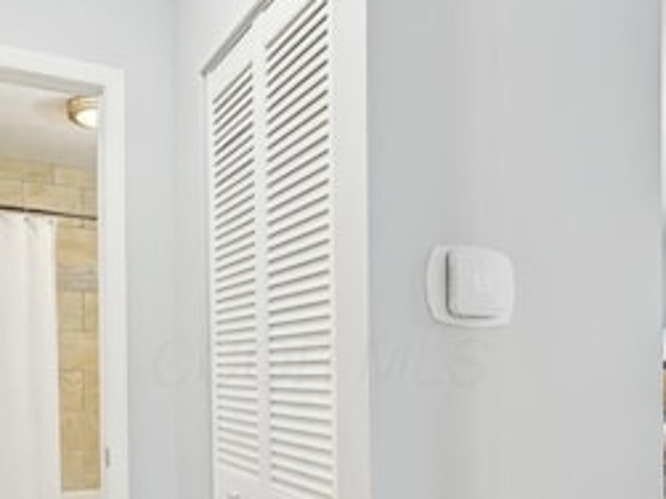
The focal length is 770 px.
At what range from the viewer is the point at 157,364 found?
232 centimetres

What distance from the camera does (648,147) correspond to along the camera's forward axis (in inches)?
64.2

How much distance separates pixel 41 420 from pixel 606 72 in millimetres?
3313

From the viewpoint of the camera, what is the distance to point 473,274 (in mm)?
1372

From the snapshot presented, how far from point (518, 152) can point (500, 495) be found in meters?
0.63

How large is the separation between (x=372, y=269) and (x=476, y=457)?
39cm

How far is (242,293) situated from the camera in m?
1.94

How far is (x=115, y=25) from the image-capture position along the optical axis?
7.94ft

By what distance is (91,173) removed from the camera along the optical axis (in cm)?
432

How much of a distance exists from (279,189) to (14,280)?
2676 mm

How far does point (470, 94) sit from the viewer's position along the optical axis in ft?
4.73

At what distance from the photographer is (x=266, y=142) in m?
1.80

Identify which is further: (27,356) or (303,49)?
(27,356)

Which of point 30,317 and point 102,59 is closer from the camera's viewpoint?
point 102,59

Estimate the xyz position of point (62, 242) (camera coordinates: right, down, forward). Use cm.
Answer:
(-148, -2, 422)

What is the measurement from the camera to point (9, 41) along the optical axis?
2.27m

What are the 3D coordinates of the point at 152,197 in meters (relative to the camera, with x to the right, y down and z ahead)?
(-0.55, -0.14, 2.38)

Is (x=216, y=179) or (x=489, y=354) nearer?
(x=489, y=354)

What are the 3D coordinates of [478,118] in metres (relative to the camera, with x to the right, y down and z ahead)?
(0.26, -0.23, 1.44)

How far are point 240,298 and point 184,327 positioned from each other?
42cm

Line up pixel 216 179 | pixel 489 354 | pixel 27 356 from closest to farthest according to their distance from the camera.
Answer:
pixel 489 354
pixel 216 179
pixel 27 356

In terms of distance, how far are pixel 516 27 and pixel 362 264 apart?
1.81 feet

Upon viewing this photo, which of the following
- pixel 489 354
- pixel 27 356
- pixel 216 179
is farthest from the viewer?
pixel 27 356
